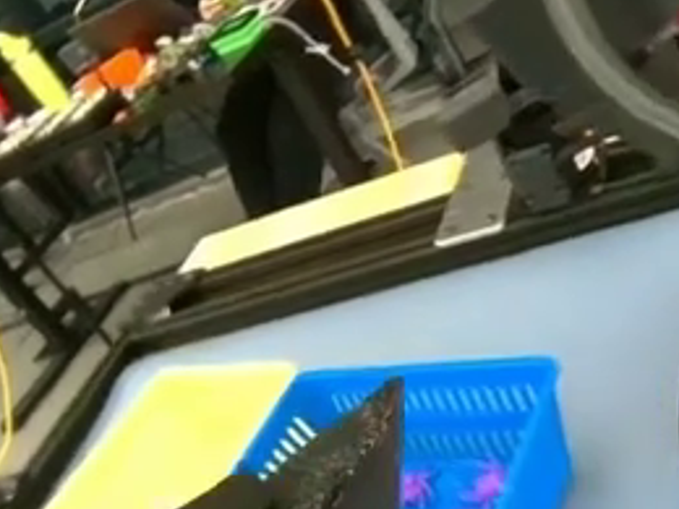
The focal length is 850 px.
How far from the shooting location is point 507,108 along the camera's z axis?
0.285 meters

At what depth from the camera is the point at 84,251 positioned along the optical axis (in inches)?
155.99

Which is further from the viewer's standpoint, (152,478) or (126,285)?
(126,285)

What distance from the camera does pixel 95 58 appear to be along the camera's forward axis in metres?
2.323

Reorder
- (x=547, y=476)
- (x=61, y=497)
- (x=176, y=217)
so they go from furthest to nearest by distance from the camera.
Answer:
(x=176, y=217), (x=61, y=497), (x=547, y=476)

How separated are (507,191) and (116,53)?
193.2cm

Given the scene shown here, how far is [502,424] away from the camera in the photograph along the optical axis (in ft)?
1.232

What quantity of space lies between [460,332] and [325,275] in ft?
0.505

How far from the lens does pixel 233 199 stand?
3.527 m

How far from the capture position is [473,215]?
21.90 inches

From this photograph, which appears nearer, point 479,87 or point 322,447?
point 322,447

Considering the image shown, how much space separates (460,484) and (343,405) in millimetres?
73

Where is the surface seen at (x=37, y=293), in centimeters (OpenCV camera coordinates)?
(-106.1, 14.1, 318.3)

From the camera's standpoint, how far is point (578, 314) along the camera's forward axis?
449mm

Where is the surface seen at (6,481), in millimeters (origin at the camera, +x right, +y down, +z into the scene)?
(-217, 150, 588)

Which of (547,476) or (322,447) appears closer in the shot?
(322,447)

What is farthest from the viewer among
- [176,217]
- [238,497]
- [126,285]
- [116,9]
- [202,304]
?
[176,217]

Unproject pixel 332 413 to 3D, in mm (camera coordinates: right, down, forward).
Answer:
(-2, 82, 437)

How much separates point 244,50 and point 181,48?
0.691 ft

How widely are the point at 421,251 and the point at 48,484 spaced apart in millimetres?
296

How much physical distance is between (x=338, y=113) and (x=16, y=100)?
1.040m

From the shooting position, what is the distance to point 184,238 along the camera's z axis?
11.396 feet

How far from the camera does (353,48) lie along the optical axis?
2.485 m
